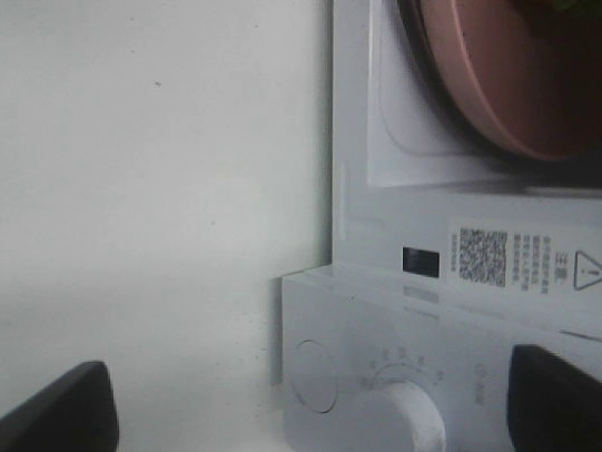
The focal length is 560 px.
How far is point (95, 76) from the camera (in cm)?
22.6
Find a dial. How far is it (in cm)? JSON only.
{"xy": [398, 428], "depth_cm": 20.7}
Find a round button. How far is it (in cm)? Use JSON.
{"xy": [312, 373], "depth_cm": 25.1}
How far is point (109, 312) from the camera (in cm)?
24.6
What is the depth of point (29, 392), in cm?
9.3
